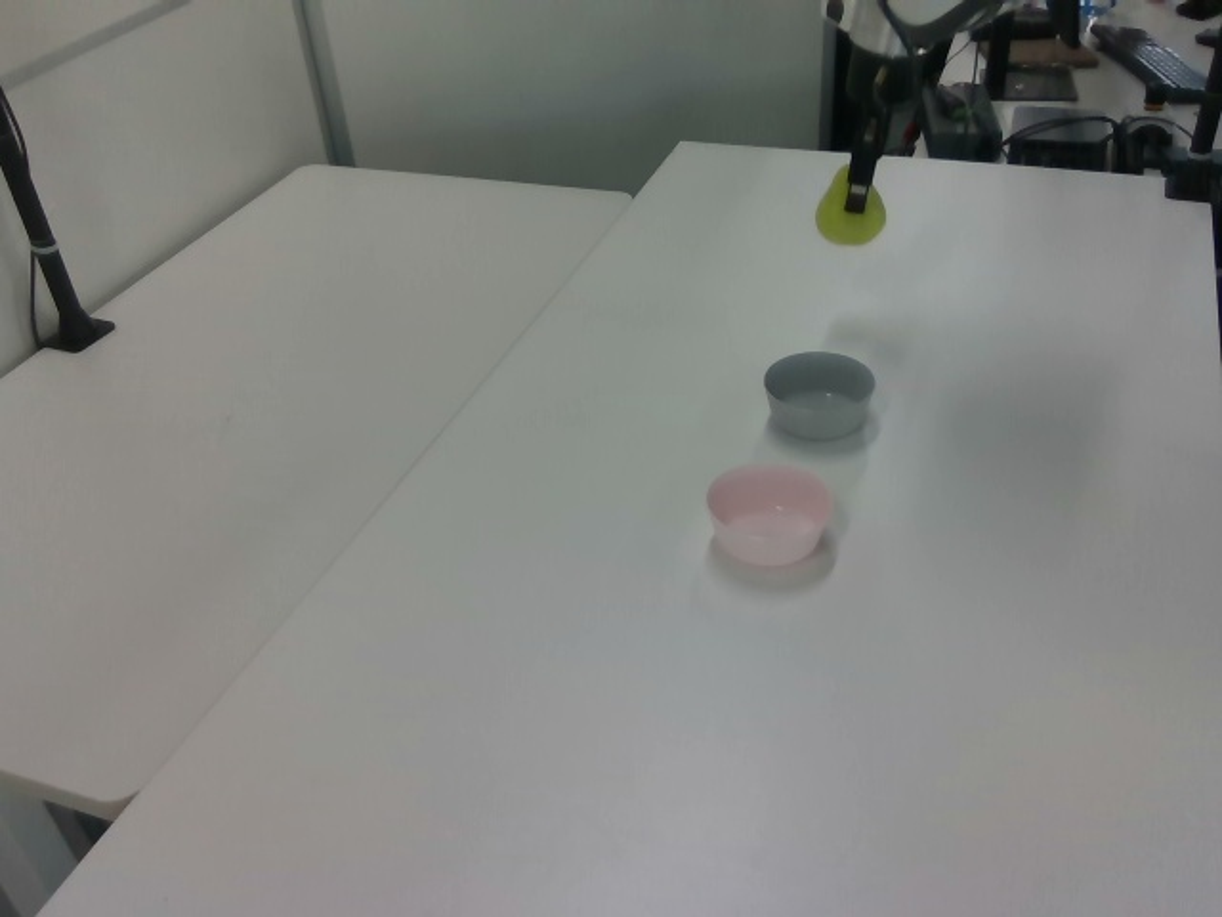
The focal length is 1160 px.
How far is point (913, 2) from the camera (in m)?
1.029
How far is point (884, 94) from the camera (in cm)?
121.0
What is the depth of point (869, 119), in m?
1.230
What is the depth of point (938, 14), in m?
1.024
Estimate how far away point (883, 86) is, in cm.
120.5
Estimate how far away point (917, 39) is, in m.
1.060
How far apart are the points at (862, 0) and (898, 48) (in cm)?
6.0
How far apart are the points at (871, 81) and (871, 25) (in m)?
0.058
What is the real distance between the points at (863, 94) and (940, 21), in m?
0.191
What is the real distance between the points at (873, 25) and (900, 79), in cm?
6.4
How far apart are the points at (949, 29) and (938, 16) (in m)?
0.018
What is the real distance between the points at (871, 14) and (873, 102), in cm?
9.1
